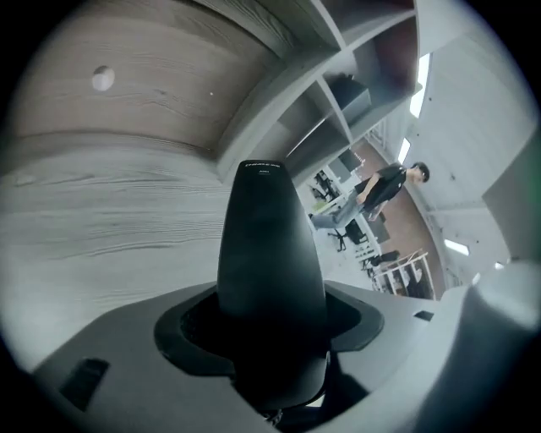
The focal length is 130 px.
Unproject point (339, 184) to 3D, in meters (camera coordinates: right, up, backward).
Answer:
(1.221, 0.580, -2.088)

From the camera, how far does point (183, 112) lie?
195mm

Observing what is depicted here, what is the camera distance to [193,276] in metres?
0.148

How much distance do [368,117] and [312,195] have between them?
9.650ft

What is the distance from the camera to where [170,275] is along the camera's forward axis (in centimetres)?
12.9

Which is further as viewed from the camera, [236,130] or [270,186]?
[236,130]

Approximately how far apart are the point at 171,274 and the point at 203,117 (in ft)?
1.044

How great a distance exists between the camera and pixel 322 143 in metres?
0.365

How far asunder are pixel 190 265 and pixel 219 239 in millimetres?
63

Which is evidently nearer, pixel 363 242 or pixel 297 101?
pixel 297 101

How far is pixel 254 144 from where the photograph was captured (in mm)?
215

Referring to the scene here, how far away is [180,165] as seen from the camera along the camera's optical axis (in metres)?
0.219

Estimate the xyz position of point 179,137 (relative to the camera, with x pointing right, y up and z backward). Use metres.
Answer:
(-0.220, 0.193, -0.240)

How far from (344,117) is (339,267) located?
96.45 inches

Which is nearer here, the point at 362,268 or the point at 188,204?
the point at 188,204

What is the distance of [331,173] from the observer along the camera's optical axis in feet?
7.189

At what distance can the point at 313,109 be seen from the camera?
30.8 centimetres
